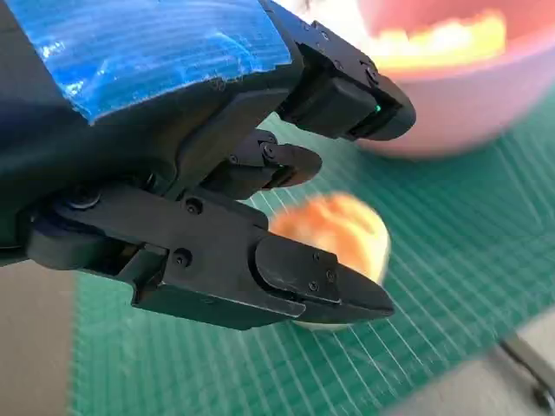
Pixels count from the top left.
Query: Find the distance between pixel (307,198) and the camera.
[A] 10.7 centimeters
[B] 26.5 centimeters
[C] 16.8 centimeters
Result: B
Query: Find the distance between pixel (395,201) and the camera.
[A] 34.5 centimeters
[B] 23.7 centimeters
[C] 50.4 centimeters
[D] 16.2 centimeters
Result: B
Query: Find the distance between pixel (186,365) and the camera.
[A] 19.4 centimeters
[B] 39.9 centimeters
Result: A
